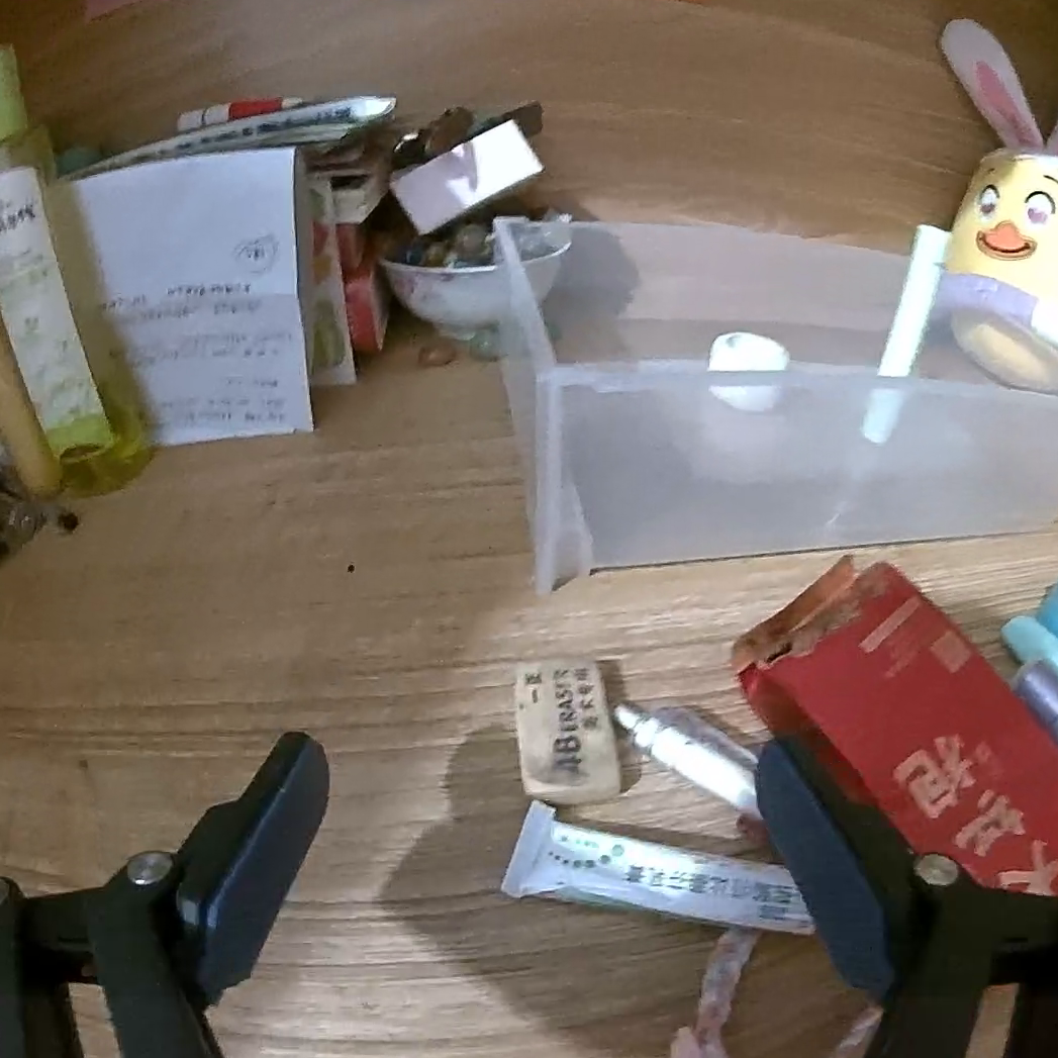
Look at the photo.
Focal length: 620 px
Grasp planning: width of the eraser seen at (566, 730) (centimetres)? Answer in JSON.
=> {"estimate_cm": 2.4}
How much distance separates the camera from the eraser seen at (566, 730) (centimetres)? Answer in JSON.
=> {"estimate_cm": 15.3}
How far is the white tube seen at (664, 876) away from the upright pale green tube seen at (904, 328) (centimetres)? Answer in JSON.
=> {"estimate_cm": 23.7}
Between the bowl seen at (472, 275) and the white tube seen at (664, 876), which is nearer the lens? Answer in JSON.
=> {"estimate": "white tube"}
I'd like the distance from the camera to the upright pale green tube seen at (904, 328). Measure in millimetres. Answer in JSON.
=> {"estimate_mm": 220}
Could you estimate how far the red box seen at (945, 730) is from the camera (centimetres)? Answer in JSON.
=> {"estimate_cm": 13.1}
